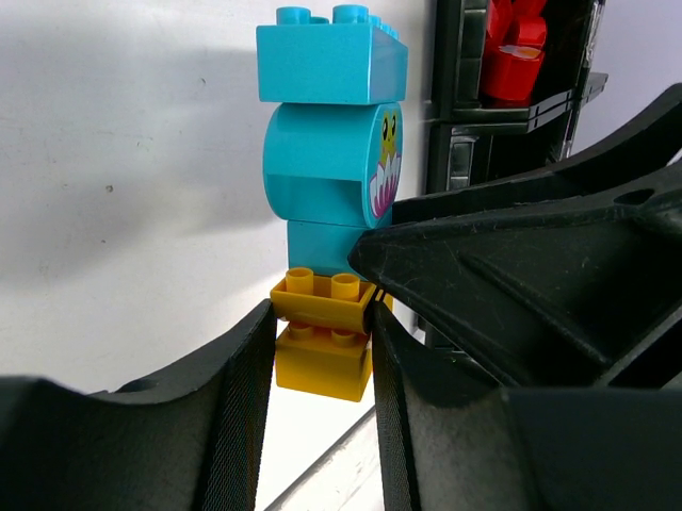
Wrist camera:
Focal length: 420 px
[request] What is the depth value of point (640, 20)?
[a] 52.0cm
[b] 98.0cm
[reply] [a]
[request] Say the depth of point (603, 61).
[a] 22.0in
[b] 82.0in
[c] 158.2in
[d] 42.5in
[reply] [a]
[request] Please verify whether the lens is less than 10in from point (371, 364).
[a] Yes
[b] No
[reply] [a]
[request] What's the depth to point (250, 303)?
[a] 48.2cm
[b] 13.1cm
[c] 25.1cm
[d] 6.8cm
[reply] [c]
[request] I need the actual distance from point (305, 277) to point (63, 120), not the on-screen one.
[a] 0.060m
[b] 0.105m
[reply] [b]
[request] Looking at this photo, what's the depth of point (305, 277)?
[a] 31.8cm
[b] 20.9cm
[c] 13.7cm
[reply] [c]
